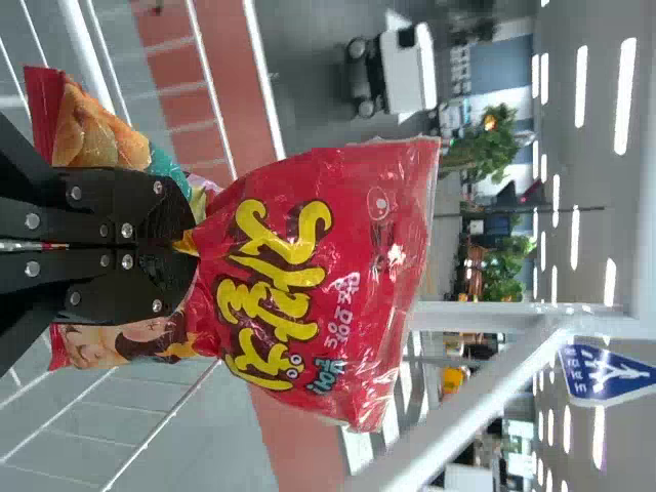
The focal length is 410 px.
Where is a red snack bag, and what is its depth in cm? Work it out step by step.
Position in the image: (313, 245)
Edges: (192, 233), (415, 290)
Span in pixels = √((415 - 192)² + (290 - 233)²) = 230 px
Physical span ≈ 11.3 cm
Depth = focal length × physical span / span in pixels = 410 × 11.3 / 230 = 20.1 cm
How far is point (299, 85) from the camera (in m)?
2.769
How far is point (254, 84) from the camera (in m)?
2.221
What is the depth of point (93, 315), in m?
0.129
